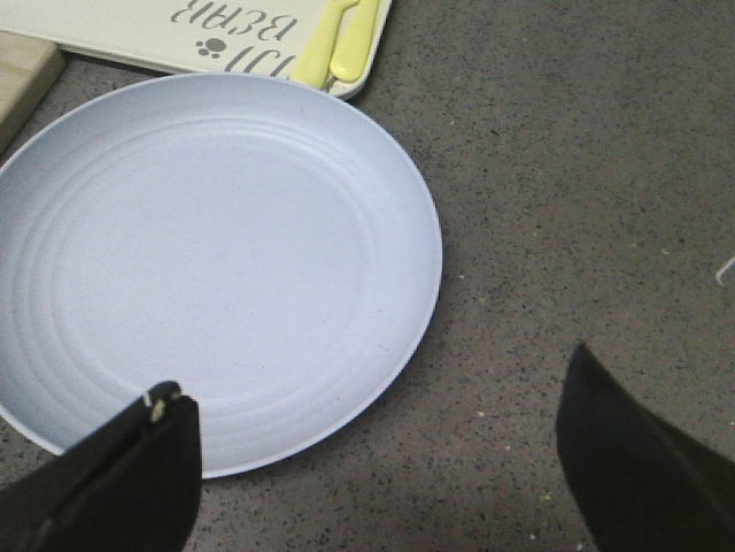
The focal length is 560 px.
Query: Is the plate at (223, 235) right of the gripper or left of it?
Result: The plate at (223, 235) lies to the gripper's left.
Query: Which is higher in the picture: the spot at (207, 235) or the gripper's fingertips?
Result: The spot at (207, 235) is higher in the picture.
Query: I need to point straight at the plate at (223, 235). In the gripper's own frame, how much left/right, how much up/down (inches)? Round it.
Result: Aligning the claw with the plate at (223, 235) in the gripper's frame takes 3 in left and 1 in down.
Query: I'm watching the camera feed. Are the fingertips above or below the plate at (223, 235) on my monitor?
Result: In the photo, the fingertips are below the plate at (223, 235).
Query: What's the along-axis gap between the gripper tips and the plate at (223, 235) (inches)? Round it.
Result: The forward offset of the plate at (223, 235) from the gripper's fingertips along the approach axis is 8 in.
